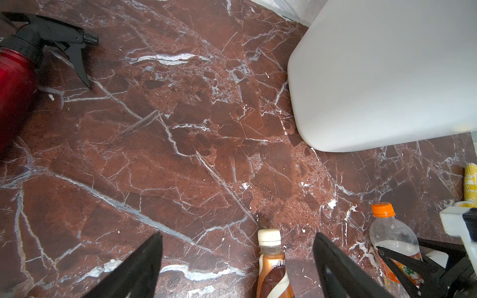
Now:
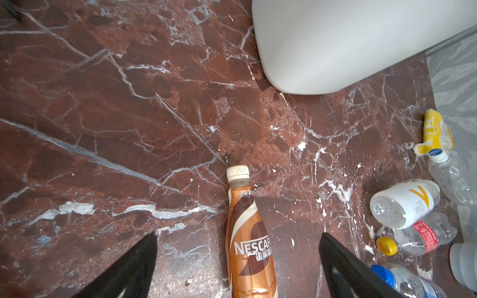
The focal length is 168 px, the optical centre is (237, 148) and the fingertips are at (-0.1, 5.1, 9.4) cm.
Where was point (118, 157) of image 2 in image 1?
[159, 215]
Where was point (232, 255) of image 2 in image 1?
out of view
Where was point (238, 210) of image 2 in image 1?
[270, 282]
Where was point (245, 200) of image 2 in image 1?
[277, 271]
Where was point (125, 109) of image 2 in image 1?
[168, 167]
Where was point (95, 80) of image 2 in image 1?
[145, 140]
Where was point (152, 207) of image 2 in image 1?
[185, 268]
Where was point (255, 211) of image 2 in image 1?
[286, 285]
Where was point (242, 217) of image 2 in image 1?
[274, 291]
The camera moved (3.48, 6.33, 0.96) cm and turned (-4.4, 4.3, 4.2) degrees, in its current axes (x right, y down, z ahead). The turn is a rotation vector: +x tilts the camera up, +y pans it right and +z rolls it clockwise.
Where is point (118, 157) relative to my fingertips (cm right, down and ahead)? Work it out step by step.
In image 1: (159, 215)
Lens distortion: small, but non-square pixels can throw off triangulation
Estimated depth: about 21.0 cm
Right of the camera = (x - centre x) * depth / focal length = (118 - 237) * 21.0 / 168 = -14.9 cm
Down from the camera = (y - centre y) * depth / focal length = (157 - 148) * 21.0 / 168 = 1.1 cm
Offset = (right, down, depth) - fingertips = (-14.9, 1.1, 21.0) - (-0.1, 5.1, 9.4) = (-14.8, -4.0, 11.6) cm
Is that point where the fingertips would close? no
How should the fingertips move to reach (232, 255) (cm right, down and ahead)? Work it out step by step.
In image 1: out of view, so can't triangulate
Estimated depth: about 19.9 cm
Right of the camera: about -0.6 cm
Down from the camera: about 11.9 cm
Offset = (right, down, depth) - fingertips = (-0.6, 11.9, 19.9) - (-0.1, 5.1, 9.4) = (-0.5, 6.8, 10.5) cm
Is that point where the fingertips would close? no
